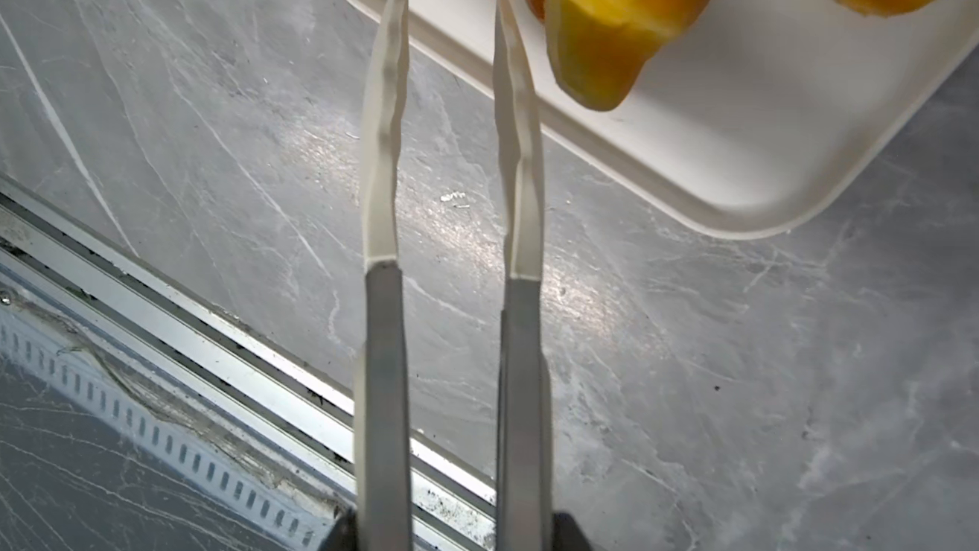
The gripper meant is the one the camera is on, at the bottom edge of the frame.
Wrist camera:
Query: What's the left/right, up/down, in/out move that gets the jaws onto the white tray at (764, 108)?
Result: 115 millimetres to the right, 50 millimetres up, 122 millimetres forward.
